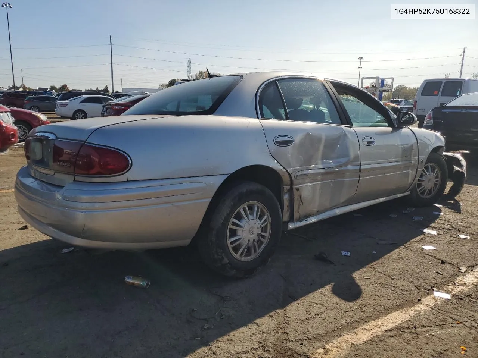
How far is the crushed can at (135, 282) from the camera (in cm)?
278.5
